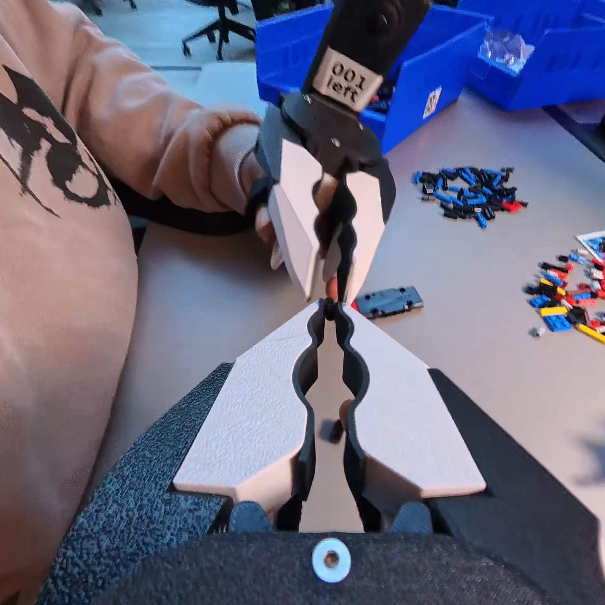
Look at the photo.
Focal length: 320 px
Check if the spot at (19, 153) is closer to camera than the spot at (593, 149). (Y/N) Y
The spot at (55, 235) or the spot at (11, 44): which one is nearer the camera? the spot at (55, 235)
Please tell me the depth of the spot at (83, 464) as seen from the camera. 7.5 inches
What's the range from the camera to the spot at (39, 510)? 6.4 inches
How far from the camera would you say the spot at (95, 395) is? 8.4 inches
Measure how far the spot at (83, 464) and the spot at (39, 510) are from each other. 1.1 inches
